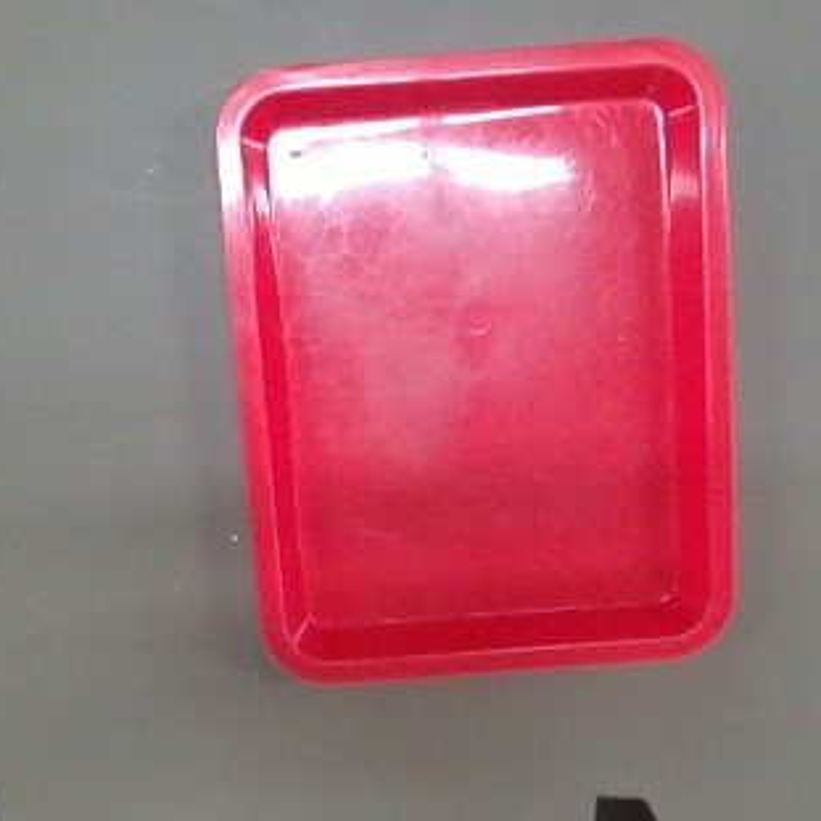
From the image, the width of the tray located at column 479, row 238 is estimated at 26.3 centimeters.
